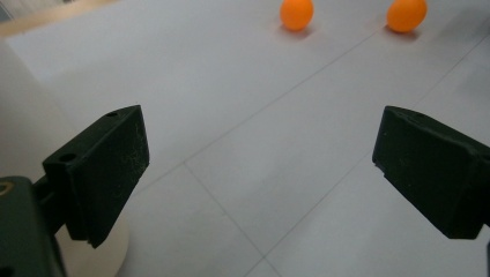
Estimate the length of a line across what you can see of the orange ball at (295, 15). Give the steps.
Actual size ~ 3.7 cm
Opposite edges: (280, 15), (312, 15)
Size in pixels = 312 - 280 = 32 px
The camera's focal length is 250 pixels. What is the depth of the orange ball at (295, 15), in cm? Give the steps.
Depth = focal length * actual size / size in pixels = 250 * 3.7 / 32 = 28.9 cm
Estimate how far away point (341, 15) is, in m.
0.335
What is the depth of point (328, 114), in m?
0.228
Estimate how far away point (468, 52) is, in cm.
28.4
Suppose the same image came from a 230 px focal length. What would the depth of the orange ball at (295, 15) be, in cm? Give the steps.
Depth = focal length * actual size / size in pixels = 230 * 3.7 / 32 = 26.6 cm
